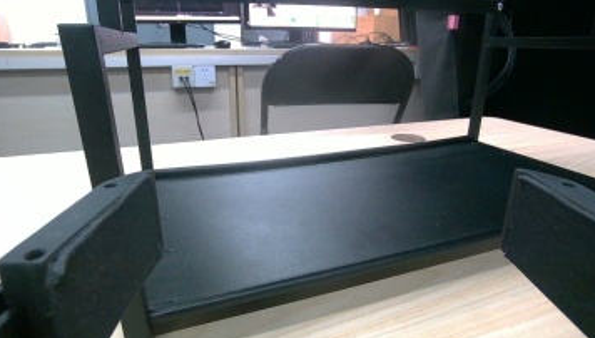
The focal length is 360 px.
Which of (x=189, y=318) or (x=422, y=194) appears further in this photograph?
(x=422, y=194)

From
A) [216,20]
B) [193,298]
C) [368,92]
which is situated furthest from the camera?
[216,20]

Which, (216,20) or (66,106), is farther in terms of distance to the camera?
(216,20)

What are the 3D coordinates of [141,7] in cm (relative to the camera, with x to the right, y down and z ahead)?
(-70.7, -73.0, 161.5)

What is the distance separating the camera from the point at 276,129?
62.93 inches

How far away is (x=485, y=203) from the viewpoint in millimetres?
352

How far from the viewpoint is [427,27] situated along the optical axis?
1528 millimetres

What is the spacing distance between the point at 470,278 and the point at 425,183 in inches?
6.02

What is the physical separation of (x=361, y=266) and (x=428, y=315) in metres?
0.048

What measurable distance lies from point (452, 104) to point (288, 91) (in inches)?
33.32

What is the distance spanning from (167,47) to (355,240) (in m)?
1.457

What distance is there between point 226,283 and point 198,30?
1840mm

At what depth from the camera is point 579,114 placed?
1.268 m

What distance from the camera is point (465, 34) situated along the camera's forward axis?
58.26 inches

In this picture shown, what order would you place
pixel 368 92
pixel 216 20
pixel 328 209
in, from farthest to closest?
pixel 216 20
pixel 368 92
pixel 328 209

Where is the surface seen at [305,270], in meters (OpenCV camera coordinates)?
(0.005, 0.066, 0.241)

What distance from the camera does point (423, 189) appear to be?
1.239 ft

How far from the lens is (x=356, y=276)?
9.37 inches

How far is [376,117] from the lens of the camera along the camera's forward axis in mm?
1814

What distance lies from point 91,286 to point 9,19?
12.469 feet

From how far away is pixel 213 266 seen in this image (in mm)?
241

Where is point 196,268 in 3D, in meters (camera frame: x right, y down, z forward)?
(-0.066, 0.065, 0.240)
